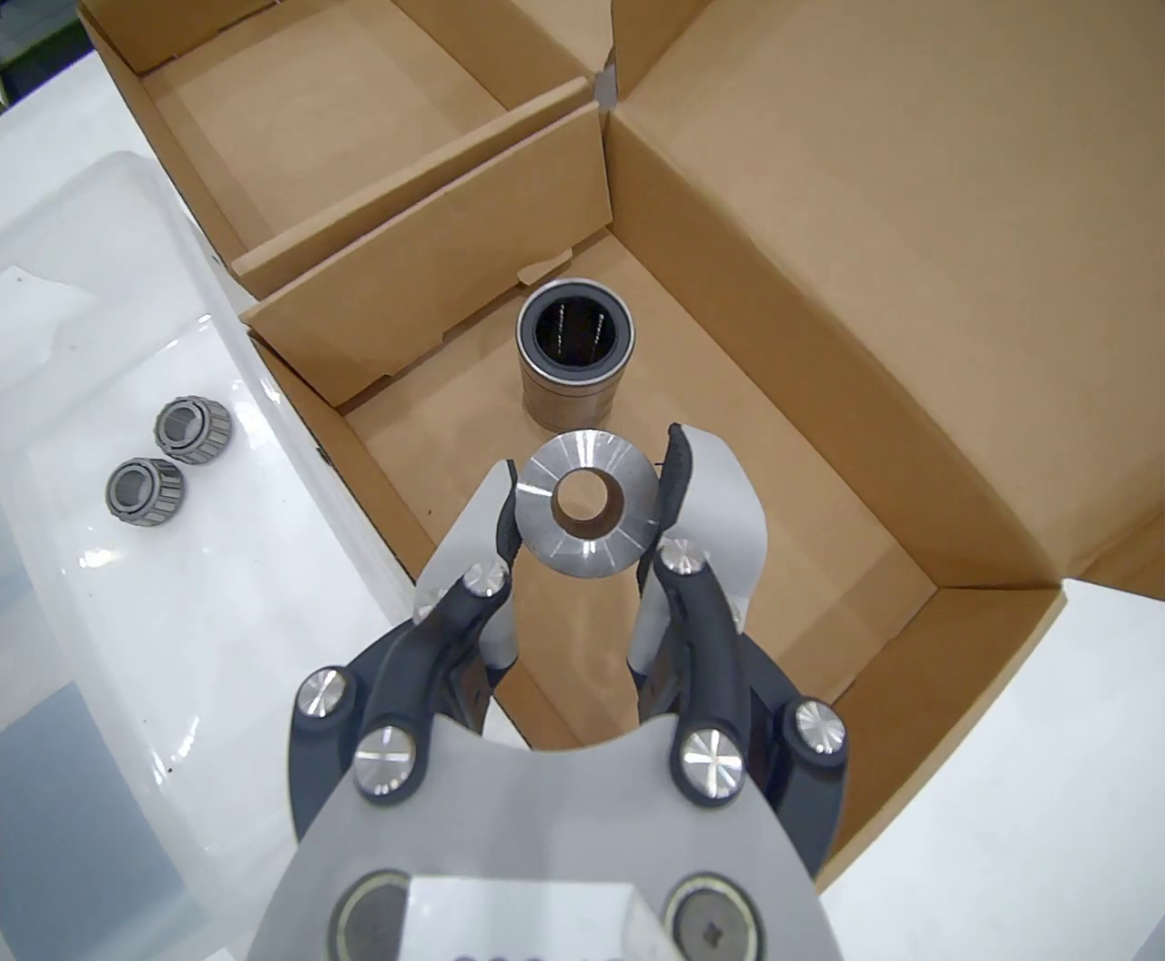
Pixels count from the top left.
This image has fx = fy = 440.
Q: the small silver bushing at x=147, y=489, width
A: 1.6 inches
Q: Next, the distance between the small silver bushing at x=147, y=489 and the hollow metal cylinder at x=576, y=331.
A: 9.5 inches
